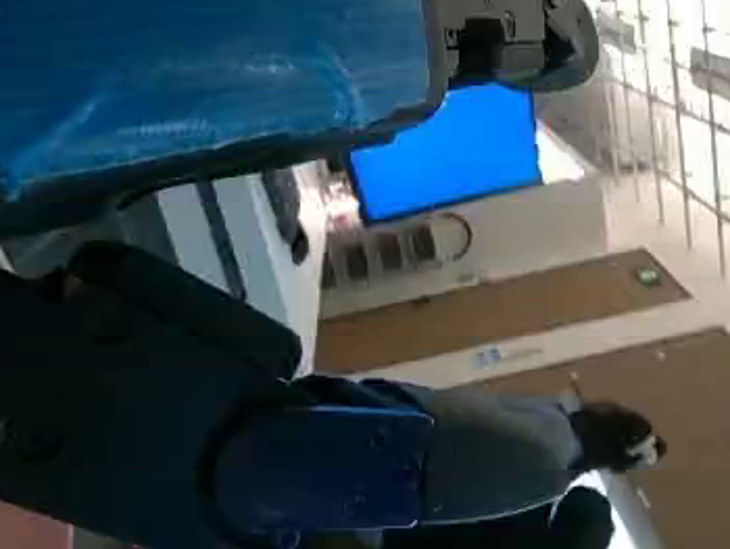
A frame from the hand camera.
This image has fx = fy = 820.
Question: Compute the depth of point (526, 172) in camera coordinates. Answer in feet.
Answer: 4.9 ft

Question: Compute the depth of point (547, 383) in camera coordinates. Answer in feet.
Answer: 13.0 ft

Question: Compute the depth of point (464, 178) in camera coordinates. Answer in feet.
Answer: 4.9 ft

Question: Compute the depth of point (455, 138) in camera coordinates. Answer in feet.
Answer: 4.7 ft

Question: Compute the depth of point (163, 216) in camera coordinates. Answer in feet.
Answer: 4.1 ft

